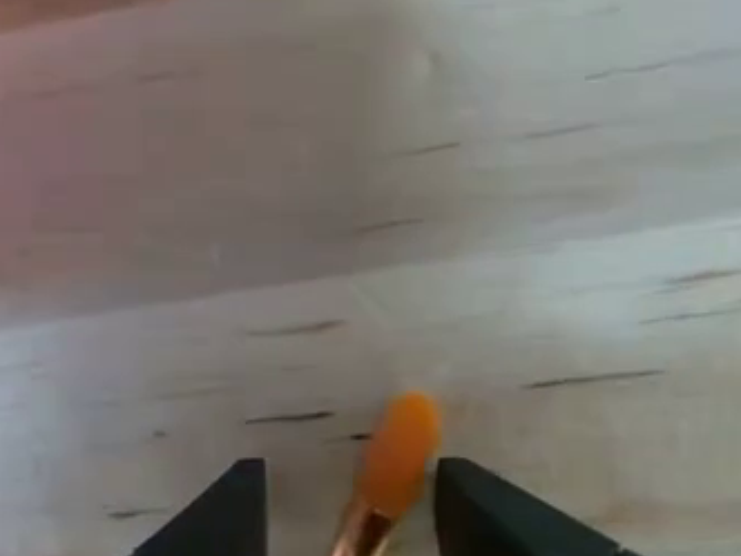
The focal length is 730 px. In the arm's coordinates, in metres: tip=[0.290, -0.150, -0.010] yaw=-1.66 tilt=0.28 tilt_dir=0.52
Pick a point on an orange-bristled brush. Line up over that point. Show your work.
Orange-bristled brush: pixel (402, 445)
Spot straight below the gripper: (366, 479)
Gap right in the image ≈ 0.005 m
Gap up in the image ≈ 0.005 m
Image right, in the arm's axes = (cos(yaw), sin(yaw)) = (cos(-1.66), sin(-1.66)) = (-0.089, -0.996)
Image up, in the arm's axes = (-sin(yaw), cos(yaw)) = (0.996, -0.089)
Move = gap right · image right + gap up · image up = 0.005 · (-0.089, -0.996) + 0.005 · (0.996, -0.089) = (0.005, -0.005) m
Target = tip + move = (0.290, -0.150) + (0.005, -0.005) = (0.295, -0.155) m
Distance to move = √(0.005² + (-0.005)²) = 0.007 m
Lined up before the move (within 0.02 m)? 0.007 < 0.02, so yes
